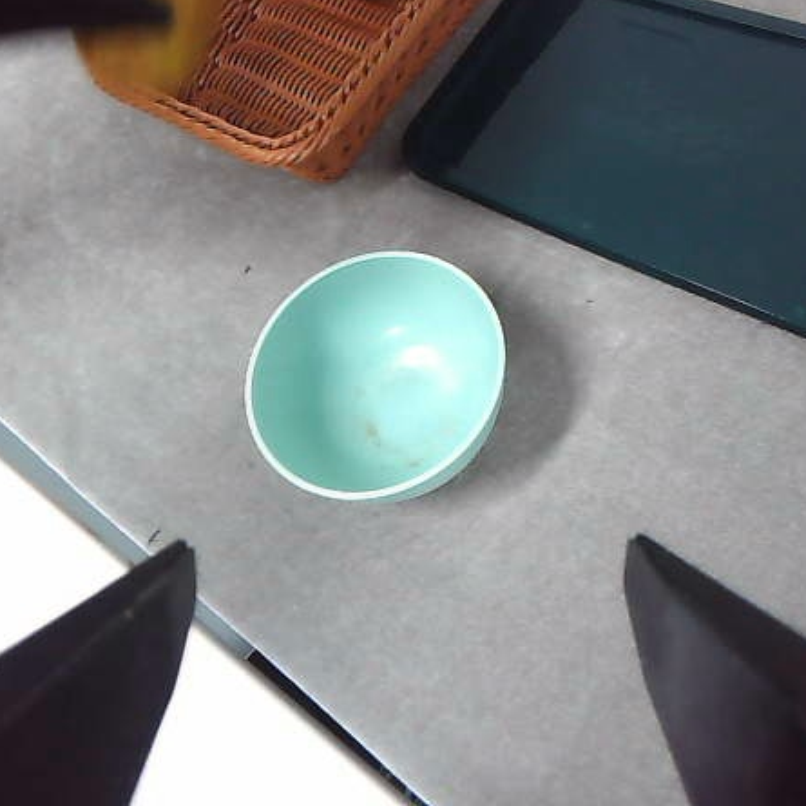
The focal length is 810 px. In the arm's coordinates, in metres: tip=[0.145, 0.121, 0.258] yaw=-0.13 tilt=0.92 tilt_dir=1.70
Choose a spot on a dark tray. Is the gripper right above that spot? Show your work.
Dark tray: at (683, 138)
Where the gripper would land: (601, 728)
Offset right in the image ≈ 0.073 m
Offset up in the image ≈ 0.277 m
Image right, in the arm's axes = (cos(yaw), sin(yaw)) = (cos(-0.13), sin(-0.13)) = (0.992, -0.130)
Image up, in the arm's axes = (-sin(yaw), cos(yaw)) = (0.130, 0.992)
Move = offset right * image right + offset up * image up = 0.073 * (0.992, -0.130) + 0.277 * (0.130, 0.992) = (0.108, 0.265) m
Goal = tip + move = (0.145, 0.121) + (0.108, 0.265) = (0.253, 0.386) m
Length of the move = sqrt(0.108^2 + 0.265^2) = 0.286 m
Lined up (within 0.02 m)? 0.286 >= 0.02, so no
